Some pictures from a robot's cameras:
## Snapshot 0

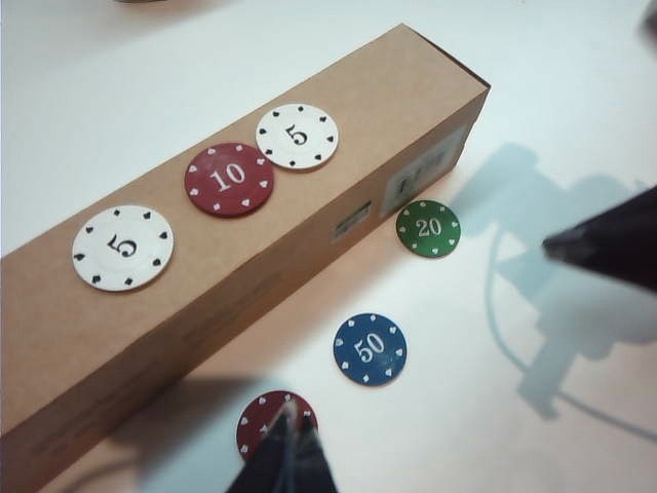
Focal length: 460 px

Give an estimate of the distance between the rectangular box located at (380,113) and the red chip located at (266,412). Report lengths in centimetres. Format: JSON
{"result_cm": 15.6}
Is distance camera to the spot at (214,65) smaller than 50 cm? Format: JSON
{"result": true}
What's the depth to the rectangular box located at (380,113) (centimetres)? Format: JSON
{"result_cm": 22.9}
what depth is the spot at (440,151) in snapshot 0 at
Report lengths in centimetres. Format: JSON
{"result_cm": 25.8}
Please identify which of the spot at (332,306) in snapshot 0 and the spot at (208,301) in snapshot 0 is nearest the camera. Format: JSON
{"result": "spot at (208,301) in snapshot 0"}
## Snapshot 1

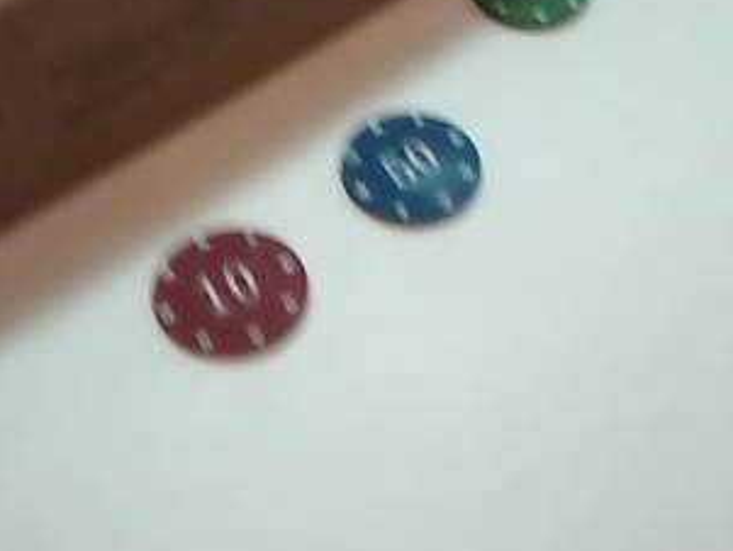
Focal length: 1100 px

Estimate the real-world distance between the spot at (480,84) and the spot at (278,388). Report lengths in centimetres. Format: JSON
{"result_cm": 11.2}
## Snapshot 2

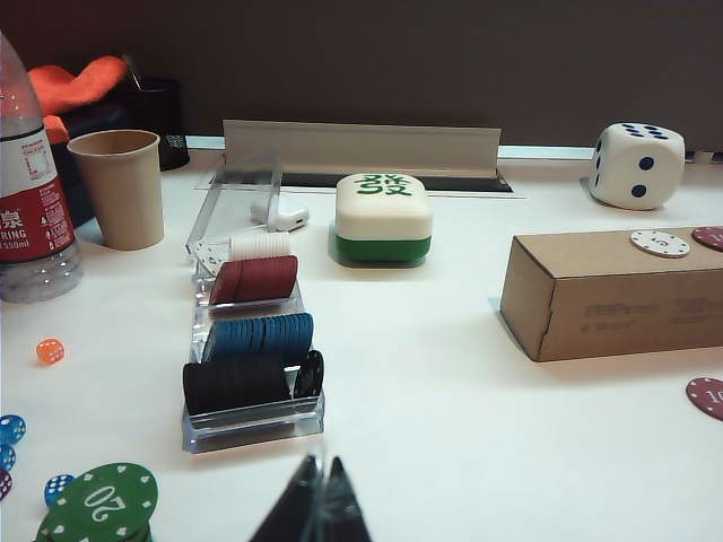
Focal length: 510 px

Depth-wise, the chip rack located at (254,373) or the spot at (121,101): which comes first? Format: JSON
{"result": "chip rack located at (254,373)"}
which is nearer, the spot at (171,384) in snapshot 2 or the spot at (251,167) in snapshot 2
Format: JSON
{"result": "spot at (171,384) in snapshot 2"}
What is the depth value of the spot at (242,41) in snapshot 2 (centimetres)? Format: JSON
{"result_cm": 64.1}
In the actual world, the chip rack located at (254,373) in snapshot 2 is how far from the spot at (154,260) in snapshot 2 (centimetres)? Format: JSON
{"result_cm": 22.7}
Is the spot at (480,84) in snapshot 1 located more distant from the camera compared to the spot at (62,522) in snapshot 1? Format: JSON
{"result": true}
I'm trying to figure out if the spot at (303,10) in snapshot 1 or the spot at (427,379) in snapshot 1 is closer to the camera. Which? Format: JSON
{"result": "spot at (427,379) in snapshot 1"}
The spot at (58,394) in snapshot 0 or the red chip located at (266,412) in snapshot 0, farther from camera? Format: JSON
{"result": "red chip located at (266,412) in snapshot 0"}
